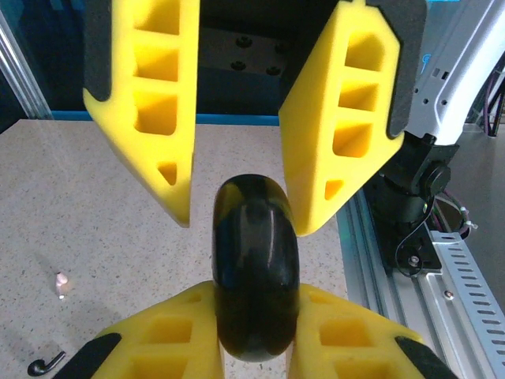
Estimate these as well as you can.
If the pale pink earbud were picked up and set down at the charging case near (256, 269), which way would it have moved across the image: left or right? -> Right
Hey, can you tell me whether the charging case near (256, 269) is closer to the camera or farther from it than the pale pink earbud? -> Closer
Estimate the width of the charging case near (256, 269): is it below 4.4 cm? -> Yes
